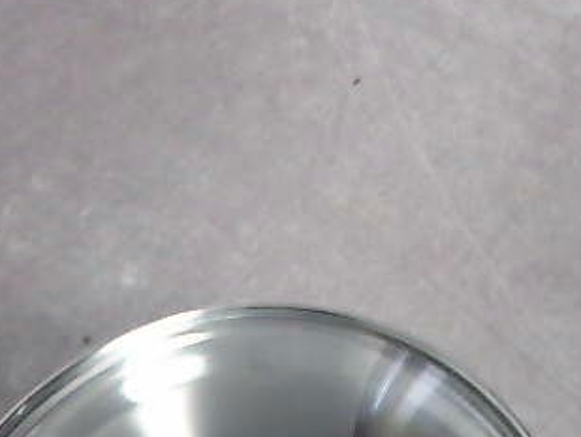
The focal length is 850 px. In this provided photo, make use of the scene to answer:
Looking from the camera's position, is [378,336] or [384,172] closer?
[378,336]

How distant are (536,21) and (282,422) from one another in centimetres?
41.1

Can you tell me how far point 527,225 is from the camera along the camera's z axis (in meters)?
0.446

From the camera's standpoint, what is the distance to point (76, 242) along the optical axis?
0.454 metres

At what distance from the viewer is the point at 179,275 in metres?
0.436

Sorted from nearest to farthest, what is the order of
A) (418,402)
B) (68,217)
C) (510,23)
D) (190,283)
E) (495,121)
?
(418,402) < (190,283) < (68,217) < (495,121) < (510,23)

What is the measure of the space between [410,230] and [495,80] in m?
0.131

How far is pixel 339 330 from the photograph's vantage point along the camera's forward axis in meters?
0.233

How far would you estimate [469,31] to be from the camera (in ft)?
1.811

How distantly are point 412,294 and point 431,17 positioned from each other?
0.721 feet

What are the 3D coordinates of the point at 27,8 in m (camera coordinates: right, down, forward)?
(-0.169, -0.134, 0.583)

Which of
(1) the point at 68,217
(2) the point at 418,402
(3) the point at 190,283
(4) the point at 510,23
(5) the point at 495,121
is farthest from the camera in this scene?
(4) the point at 510,23

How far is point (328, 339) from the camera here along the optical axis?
9.11 inches

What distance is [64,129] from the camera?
509 millimetres

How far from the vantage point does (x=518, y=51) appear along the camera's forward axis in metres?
0.536

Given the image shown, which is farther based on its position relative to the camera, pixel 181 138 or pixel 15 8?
pixel 15 8

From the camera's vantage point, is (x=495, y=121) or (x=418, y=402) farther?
(x=495, y=121)

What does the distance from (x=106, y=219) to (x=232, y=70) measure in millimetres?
132

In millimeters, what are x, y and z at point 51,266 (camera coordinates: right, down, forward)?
(-121, 25, 443)

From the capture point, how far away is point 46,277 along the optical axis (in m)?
0.439

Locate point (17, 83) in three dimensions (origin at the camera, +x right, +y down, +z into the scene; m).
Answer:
(-0.162, -0.079, 0.536)

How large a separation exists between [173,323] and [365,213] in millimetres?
238

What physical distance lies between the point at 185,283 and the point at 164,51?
0.180m
